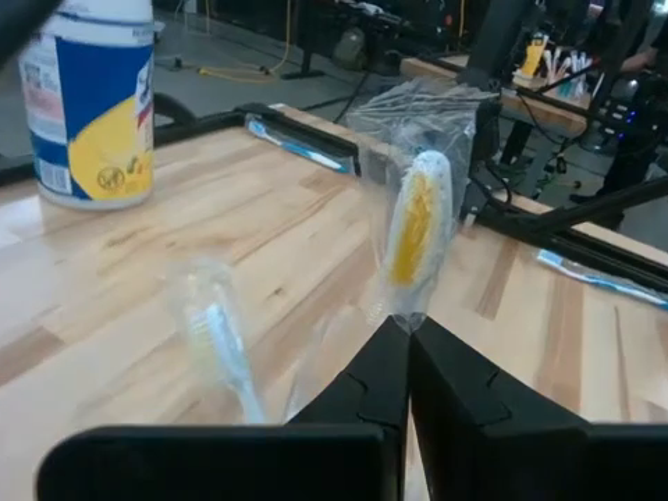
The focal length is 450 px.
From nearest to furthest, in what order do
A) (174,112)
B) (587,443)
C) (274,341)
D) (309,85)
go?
1. (587,443)
2. (274,341)
3. (174,112)
4. (309,85)

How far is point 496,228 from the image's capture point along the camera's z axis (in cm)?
63.1

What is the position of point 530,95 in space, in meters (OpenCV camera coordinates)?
(0.773, -0.610, 1.712)

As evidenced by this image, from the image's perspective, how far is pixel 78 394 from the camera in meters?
0.30

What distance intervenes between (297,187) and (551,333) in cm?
36.8

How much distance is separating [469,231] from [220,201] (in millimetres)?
335

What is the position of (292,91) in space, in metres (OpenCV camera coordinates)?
(-0.378, -1.491, 4.265)

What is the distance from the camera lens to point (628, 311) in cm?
52.6

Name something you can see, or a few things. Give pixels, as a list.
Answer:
- yellow-bristled wrapped toothbrush [416,221]

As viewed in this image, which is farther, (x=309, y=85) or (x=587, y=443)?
(x=309, y=85)

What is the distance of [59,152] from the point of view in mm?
434

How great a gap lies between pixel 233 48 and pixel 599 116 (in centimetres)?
437.6

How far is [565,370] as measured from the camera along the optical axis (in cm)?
40.9

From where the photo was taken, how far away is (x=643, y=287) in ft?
1.84

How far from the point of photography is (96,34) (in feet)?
1.27

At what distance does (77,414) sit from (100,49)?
29.3 centimetres

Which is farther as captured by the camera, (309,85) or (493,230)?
(309,85)

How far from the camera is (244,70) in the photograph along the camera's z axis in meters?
4.46
